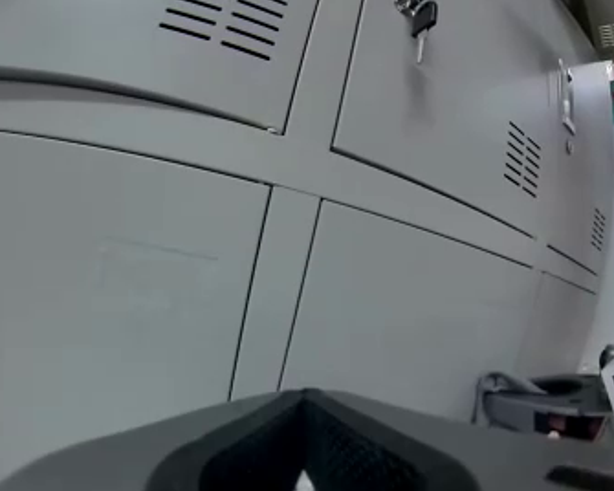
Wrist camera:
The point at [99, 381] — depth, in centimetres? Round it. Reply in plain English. The point at [99, 381] sits 13 centimetres from the camera.
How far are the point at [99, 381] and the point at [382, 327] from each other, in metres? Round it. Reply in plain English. In the real scene, the point at [99, 381] and the point at [382, 327] are separated by 0.19 metres, point to point.
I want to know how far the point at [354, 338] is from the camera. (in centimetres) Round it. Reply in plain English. The point at [354, 338] appears at a camera distance of 18 centimetres.
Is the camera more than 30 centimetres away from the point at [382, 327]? nope
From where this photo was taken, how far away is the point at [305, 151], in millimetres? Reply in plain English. The camera sees the point at [305, 151] at a depth of 159 millimetres.
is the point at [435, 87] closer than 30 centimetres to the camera yep
